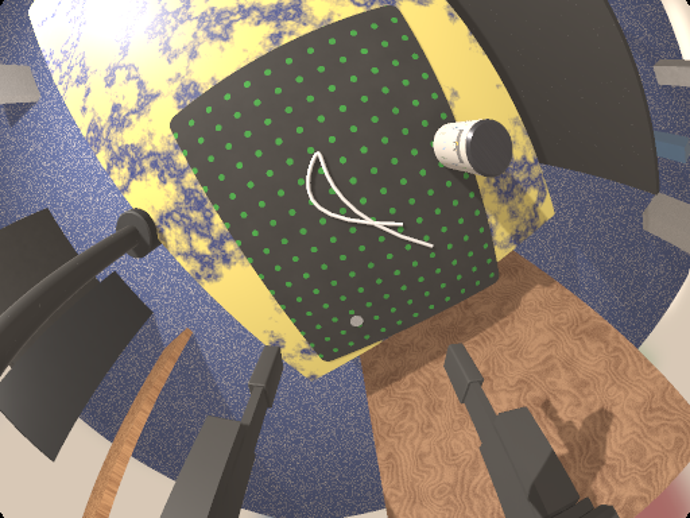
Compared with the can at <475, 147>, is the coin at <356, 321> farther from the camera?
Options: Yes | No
Yes

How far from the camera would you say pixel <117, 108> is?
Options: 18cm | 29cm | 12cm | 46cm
29cm

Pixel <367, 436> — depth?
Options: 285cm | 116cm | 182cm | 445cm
182cm

